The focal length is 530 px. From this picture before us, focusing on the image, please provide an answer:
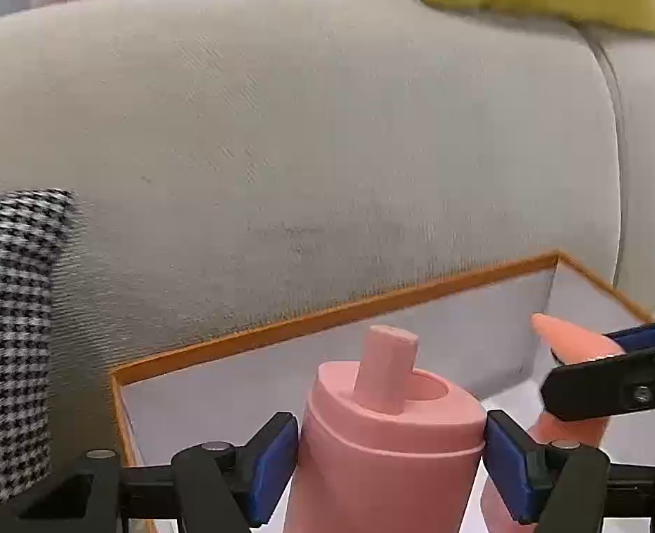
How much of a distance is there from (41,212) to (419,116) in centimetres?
23.8

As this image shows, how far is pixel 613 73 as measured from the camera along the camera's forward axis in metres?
0.425

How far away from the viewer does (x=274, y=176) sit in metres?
0.303

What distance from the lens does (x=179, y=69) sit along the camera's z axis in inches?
10.79

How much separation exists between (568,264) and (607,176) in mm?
151

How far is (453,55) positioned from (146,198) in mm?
230

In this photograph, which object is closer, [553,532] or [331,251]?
[553,532]

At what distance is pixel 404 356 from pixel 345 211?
0.659ft

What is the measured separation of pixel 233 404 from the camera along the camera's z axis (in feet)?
0.891

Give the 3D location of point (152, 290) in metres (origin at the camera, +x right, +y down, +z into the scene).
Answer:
(-0.099, 0.012, 0.286)

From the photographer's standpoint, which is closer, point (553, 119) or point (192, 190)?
point (192, 190)

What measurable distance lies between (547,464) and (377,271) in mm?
249

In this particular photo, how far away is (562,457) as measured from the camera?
9.4 centimetres

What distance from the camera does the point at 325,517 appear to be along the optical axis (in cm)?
12.7

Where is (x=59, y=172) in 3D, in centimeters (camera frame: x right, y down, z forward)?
(-14.3, -5.1, 25.2)

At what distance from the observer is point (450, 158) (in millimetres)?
351

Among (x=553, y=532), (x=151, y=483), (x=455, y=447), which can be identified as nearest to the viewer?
(x=553, y=532)

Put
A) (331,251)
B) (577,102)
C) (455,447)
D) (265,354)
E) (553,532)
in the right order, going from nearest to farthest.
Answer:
(553,532)
(455,447)
(265,354)
(331,251)
(577,102)

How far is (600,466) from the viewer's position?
0.276ft

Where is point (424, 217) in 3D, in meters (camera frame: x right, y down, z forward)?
(0.065, -0.033, 0.349)

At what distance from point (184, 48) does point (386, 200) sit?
0.519ft

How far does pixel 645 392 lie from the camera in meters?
0.126
